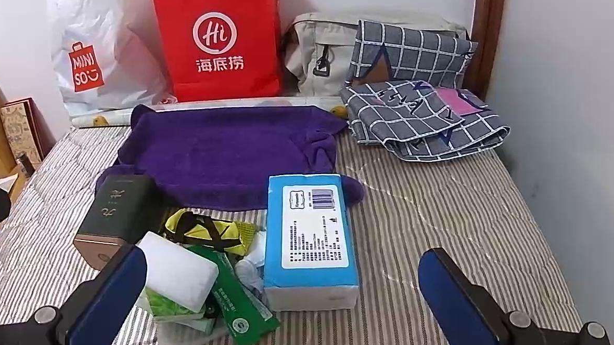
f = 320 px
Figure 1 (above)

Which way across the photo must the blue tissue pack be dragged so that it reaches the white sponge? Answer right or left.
left
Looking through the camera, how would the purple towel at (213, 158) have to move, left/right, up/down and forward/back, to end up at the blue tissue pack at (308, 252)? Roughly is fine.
right by 138 millimetres, down by 91 millimetres, back by 212 millimetres
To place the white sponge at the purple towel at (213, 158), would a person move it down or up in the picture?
up
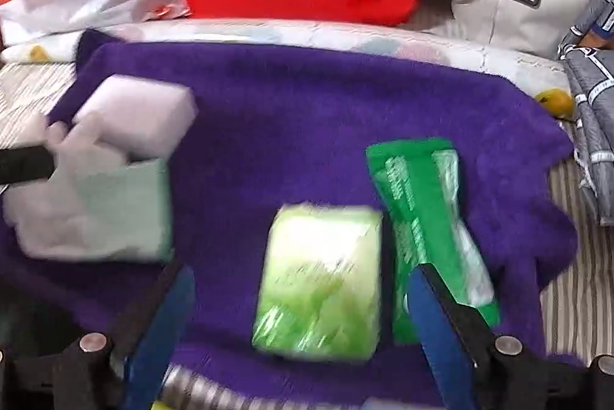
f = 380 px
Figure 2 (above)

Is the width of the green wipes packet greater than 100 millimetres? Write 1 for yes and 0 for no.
0
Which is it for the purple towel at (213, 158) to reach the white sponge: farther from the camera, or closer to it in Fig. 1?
closer
